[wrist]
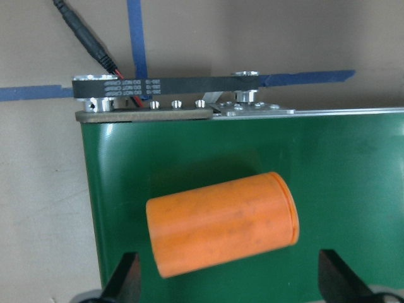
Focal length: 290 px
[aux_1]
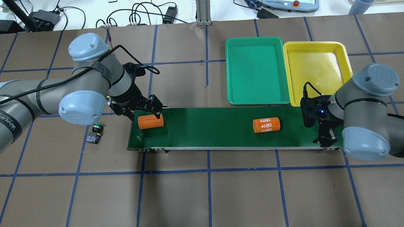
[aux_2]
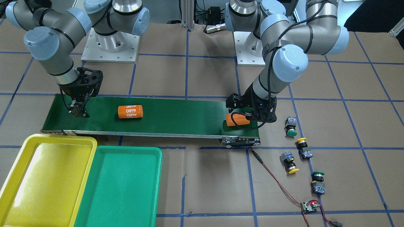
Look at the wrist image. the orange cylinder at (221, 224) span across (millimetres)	44
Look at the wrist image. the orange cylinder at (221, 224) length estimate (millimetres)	83
